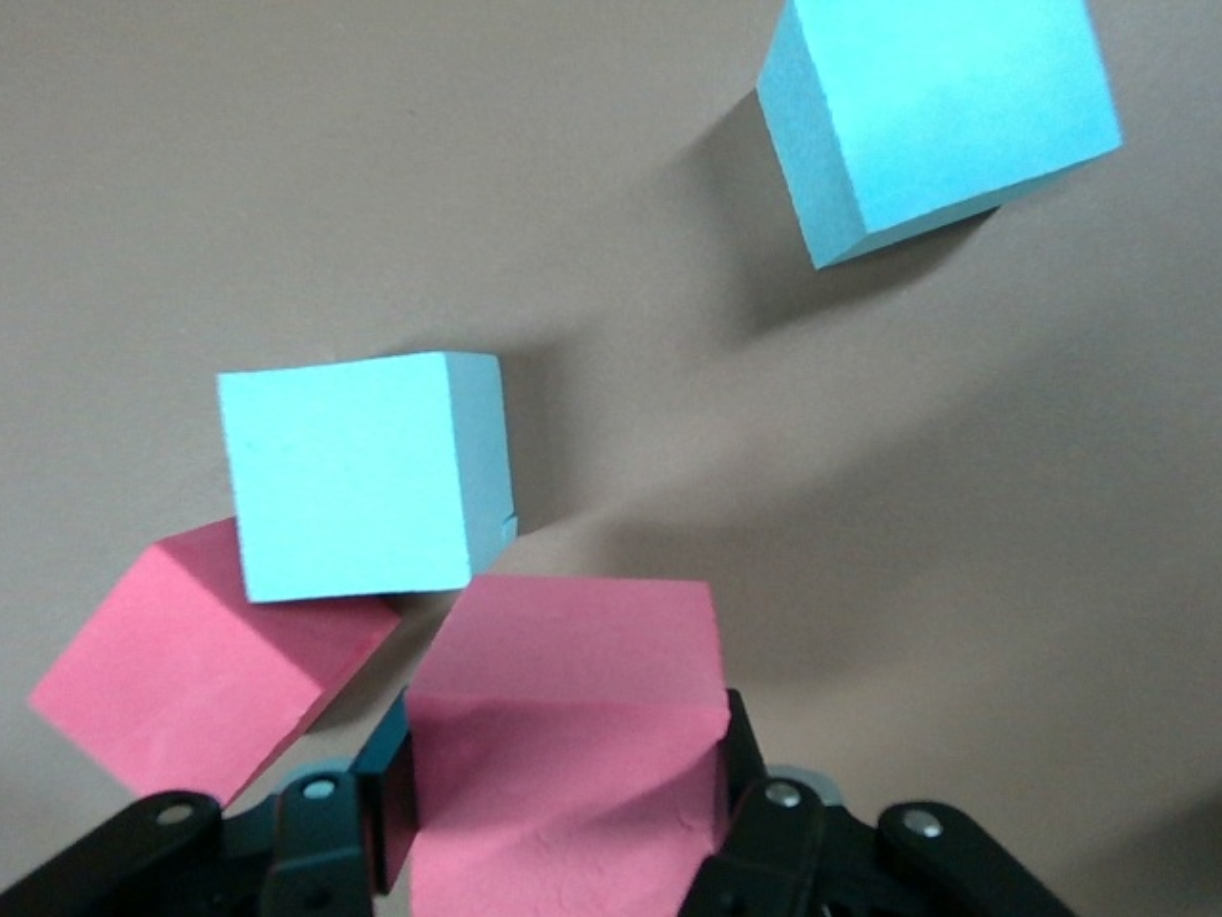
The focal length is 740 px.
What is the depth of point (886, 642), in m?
0.24
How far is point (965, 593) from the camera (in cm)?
24.0
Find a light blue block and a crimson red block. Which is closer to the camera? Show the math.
Light blue block: at (365, 480), depth ≈ 18.4 cm
Crimson red block: at (564, 726), depth ≈ 13.4 cm
Comparison: 13.4 < 18.4
Answer: crimson red block
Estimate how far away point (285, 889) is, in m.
0.09
